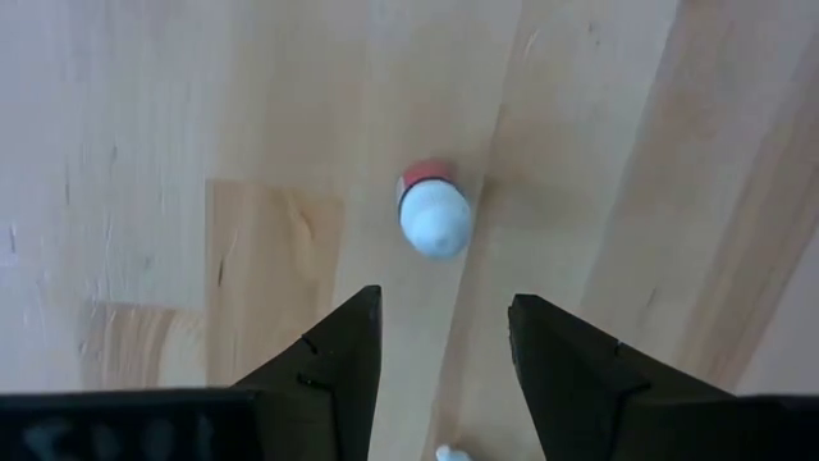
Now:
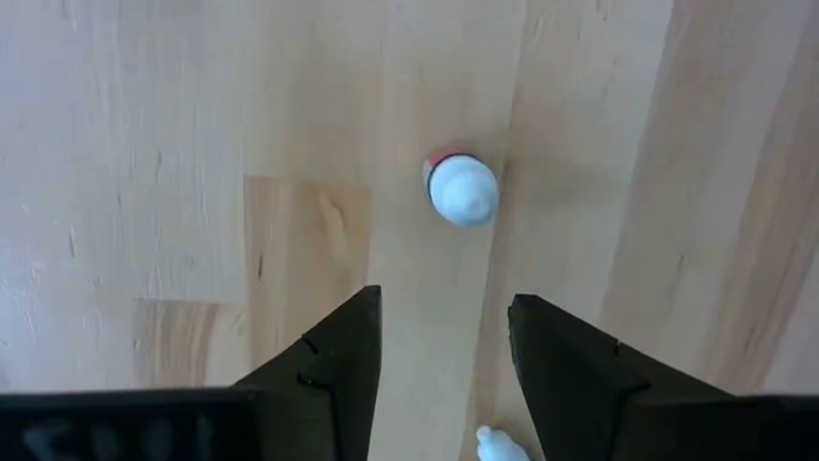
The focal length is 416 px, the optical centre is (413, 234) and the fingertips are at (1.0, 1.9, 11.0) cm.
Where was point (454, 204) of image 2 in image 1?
[423, 236]
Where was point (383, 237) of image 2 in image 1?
[353, 251]
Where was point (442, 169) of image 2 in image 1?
[415, 194]
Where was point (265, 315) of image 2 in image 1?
[224, 323]
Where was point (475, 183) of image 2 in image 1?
[446, 215]
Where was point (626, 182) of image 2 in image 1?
[607, 208]
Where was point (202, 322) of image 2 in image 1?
[156, 326]
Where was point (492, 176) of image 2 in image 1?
[465, 205]
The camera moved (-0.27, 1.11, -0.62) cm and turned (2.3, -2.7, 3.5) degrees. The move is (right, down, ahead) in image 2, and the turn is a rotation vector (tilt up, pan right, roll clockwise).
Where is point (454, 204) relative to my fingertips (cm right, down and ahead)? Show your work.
Same point in image 1: (423, 236)
Lens distortion: small
Corrected for the turn = (423, 236) rotated by (-2.3, 2.7, -3.5) degrees = (443, 252)
Shift in y = 252 − 204 = 48 px
Pixels from centre = 252 − 234 = 18 px
Depth = (focal length × move down − pixels from centre × move ahead) / shift = (416 × 1.11 − 18 × (-0.62)) / 48 = (461.76 − (-11.16)) / 48 = 472.92 / 48 = 9.9 cm
Right of the camera = (x − centre x) × depth / focal length = (454 − 413) × 9.9 / 416 = 1.0 cm
Down from the camera = (y − centre y) × depth / focal length = (204 − 234) × 9.9 / 416 = -0.7 cm
Offset = (right, down, depth) − fingertips = (1.0, -0.7, 9.9) − (1.0, 1.9, 11.0) = (0.0, -2.6, -1.1) cm
Between the fingers? no
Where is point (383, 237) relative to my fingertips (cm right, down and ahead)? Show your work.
Same point in image 1: (353, 251)
Lens distortion: small
Corrected for the turn = (353, 251) rotated by (-2.3, 2.7, -3.5) degrees = (374, 271)
Shift in y = 271 − 237 = 34 px
Pixels from centre = 271 − 234 = 37 px
Depth = (focal length × move down − pixels from centre × move ahead) / shift = (416 × 1.11 − 37 × (-0.62)) / 34 = (461.76 − (-22.94)) / 34 = 484.7 / 34 = 14.3 cm
Right of the camera = (x − centre x) × depth / focal length = (383 − 413) × 14.3 / 416 = -1.0 cm
Down from the camera = (y − centre y) × depth / focal length = (237 − 234) × 14.3 / 416 = 0.1 cm
Offset = (right, down, depth) − fingertips = (-1.0, 0.1, 14.3) − (1.0, 1.9, 11.0) = (-2.0, -1.8, 3.3) cm
Between the fingers? no
